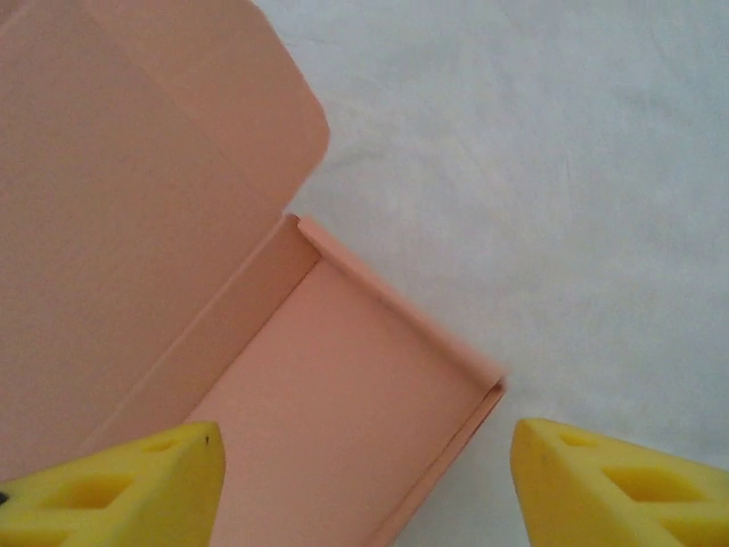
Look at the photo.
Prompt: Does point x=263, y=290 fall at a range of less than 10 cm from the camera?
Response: No.

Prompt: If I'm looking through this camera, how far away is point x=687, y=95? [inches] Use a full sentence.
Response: Measured from the camera, point x=687, y=95 is 8.4 in away.

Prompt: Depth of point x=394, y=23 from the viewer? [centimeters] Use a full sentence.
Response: The range from the camera to point x=394, y=23 is 25.4 cm.

